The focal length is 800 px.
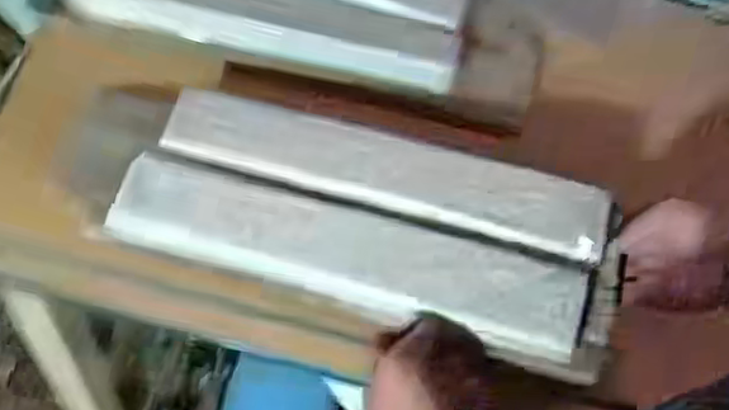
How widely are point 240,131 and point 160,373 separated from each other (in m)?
0.735

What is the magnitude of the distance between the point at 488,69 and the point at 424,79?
0.240 feet

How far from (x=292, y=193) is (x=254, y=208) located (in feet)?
0.108

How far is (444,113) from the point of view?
2.683ft

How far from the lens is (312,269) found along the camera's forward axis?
2.006 feet

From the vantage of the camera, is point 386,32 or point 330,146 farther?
point 386,32

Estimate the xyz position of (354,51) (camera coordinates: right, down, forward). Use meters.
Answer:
(-0.010, -0.145, 0.759)

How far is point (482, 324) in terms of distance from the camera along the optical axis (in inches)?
23.52

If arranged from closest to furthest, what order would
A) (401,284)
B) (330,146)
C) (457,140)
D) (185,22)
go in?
(401,284) < (330,146) < (185,22) < (457,140)

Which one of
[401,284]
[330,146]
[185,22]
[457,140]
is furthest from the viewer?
[457,140]

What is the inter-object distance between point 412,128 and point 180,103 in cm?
24.2

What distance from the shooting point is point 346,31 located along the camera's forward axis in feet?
2.573

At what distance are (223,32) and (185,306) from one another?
0.261 metres

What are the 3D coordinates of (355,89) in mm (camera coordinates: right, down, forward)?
(-9, -114, 791)

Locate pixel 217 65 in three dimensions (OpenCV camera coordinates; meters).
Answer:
(-0.144, -0.137, 0.786)

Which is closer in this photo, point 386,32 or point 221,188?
point 221,188

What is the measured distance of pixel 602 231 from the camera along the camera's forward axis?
2.051 ft

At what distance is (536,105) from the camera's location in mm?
828

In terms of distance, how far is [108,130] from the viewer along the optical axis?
0.723m

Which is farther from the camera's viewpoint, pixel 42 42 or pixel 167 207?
pixel 42 42

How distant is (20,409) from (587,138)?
1212 millimetres

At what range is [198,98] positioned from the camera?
0.701 meters

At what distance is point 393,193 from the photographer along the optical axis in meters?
0.649
